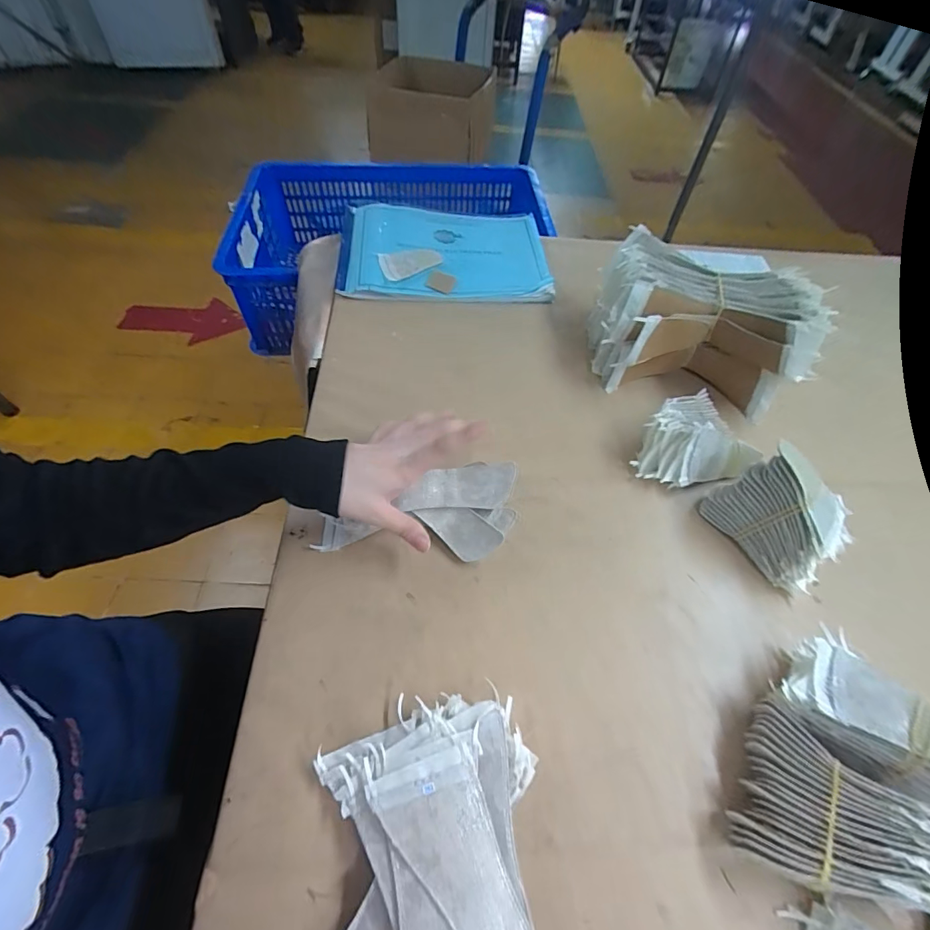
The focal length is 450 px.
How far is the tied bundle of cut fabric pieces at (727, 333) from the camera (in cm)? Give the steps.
Endpoints: (596, 299), (816, 363)
Actual size ≈ 26.9 cm
Apparent size = √((816 - 596)² + (363 - 299)²) = 229 px
Depth = focal length · actual size / apparent size = 450 · 26.9 / 229 = 52.9 cm
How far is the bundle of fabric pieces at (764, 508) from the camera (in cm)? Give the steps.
Endpoints: (707, 493), (806, 591)
Actual size ≈ 12.4 cm
Apparent size = √((806 - 707)² + (591 - 493)²) = 139 px
Depth = focal length · actual size / apparent size = 450 · 12.4 / 139 = 40.1 cm
